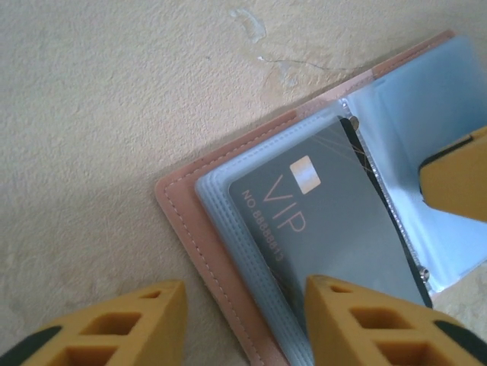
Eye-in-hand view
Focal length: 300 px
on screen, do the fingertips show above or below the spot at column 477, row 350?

above

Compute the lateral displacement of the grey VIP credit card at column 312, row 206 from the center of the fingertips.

right: 2.3cm

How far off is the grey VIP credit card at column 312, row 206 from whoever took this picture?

9.9cm

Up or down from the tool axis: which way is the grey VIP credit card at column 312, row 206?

up

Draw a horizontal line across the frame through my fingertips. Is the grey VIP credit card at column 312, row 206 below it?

no

